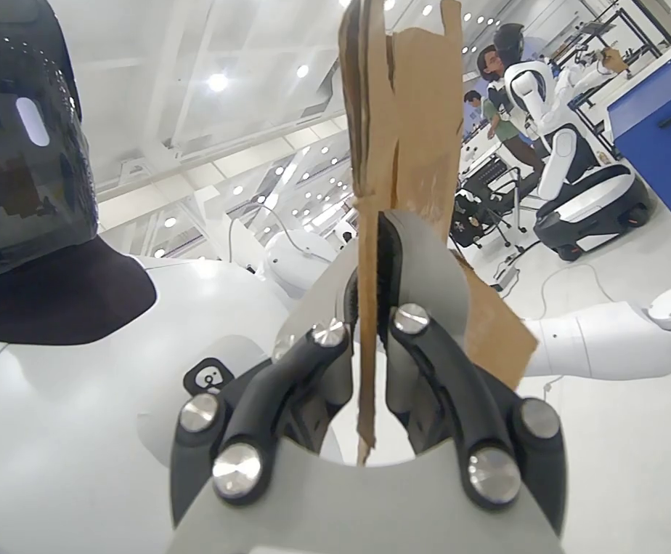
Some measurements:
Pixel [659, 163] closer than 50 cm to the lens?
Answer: No.
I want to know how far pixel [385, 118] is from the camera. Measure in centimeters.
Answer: 9.4 cm.
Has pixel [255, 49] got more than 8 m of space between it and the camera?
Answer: No.
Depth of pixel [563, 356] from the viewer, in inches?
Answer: 17.8 in.
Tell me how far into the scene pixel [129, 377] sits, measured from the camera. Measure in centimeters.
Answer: 24.3 cm.
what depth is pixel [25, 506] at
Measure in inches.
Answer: 8.0 in.
